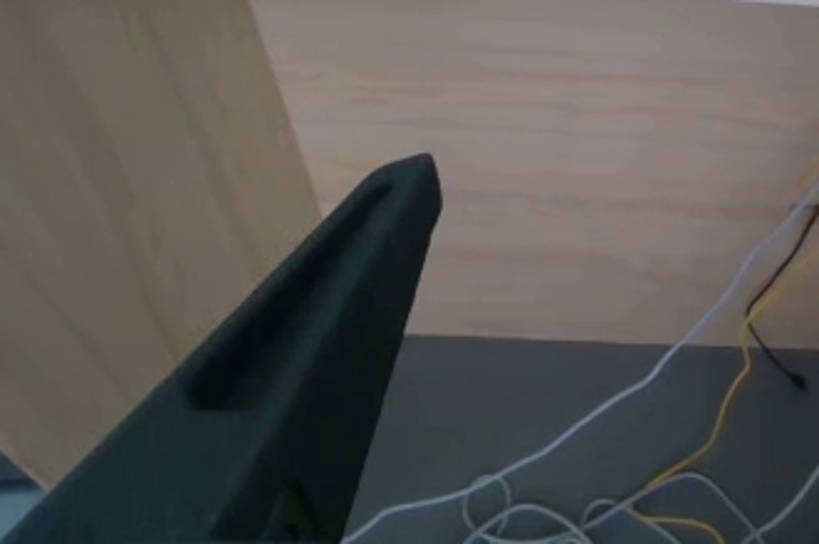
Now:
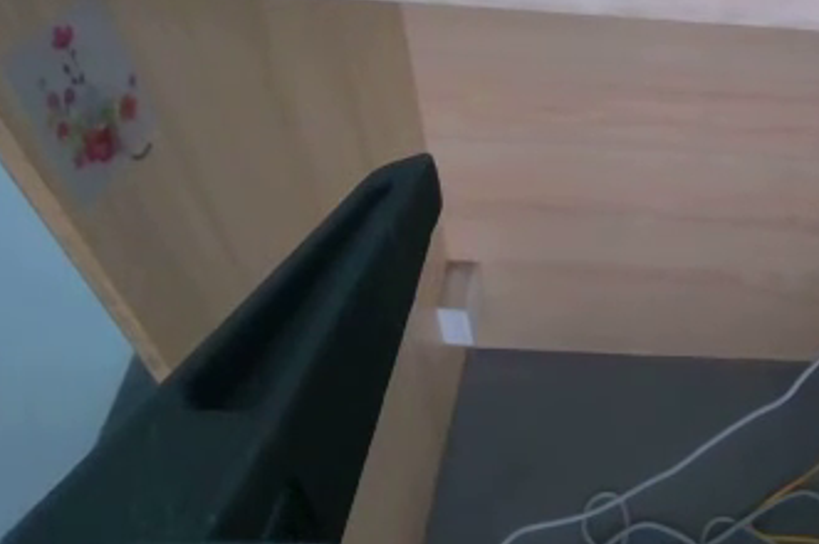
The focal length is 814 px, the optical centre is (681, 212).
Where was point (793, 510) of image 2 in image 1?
[676, 492]
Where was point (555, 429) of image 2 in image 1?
[442, 410]
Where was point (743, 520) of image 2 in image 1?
[624, 502]
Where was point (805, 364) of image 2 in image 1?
[699, 348]
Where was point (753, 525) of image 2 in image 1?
[633, 507]
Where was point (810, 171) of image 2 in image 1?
[672, 152]
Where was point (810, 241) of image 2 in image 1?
[685, 223]
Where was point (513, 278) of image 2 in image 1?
hidden
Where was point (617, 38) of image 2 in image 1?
[460, 18]
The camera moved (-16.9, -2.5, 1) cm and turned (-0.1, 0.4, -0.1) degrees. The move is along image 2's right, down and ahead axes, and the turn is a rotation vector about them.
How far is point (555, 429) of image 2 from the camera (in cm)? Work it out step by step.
Match in image 1: (442, 410)
Lens distortion: small
With the camera's turn undone = (442, 410) rotated by (0.1, -0.4, 0.1) degrees = (436, 408)
Shift in x = 436 - 555 = -119 px
Pixels from centre = 436 - 681 = -245 px
Depth = (focal length * move right - pixels from centre * move ahead) / shift = (814 * (-16.9) - (-245) * 1) / (-119) = (-13756.6 - (-245)) / (-119) = -13511.6 / (-119) = 113.5 cm
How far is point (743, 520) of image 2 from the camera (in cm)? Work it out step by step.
Match in image 1: (624, 502)
Lens distortion: small
With the camera's turn undone = (624, 502) rotated by (0.1, -0.4, 0.1) degrees = (618, 500)
Shift in x = 618 - 743 = -125 px
Pixels from centre = 618 - 681 = -63 px
Depth = (focal length * move right - pixels from centre * move ahead) / shift = (814 * (-16.9) - (-63) * 1) / (-125) = (-13756.6 - (-63)) / (-125) = -13693.6 / (-125) = 109.5 cm
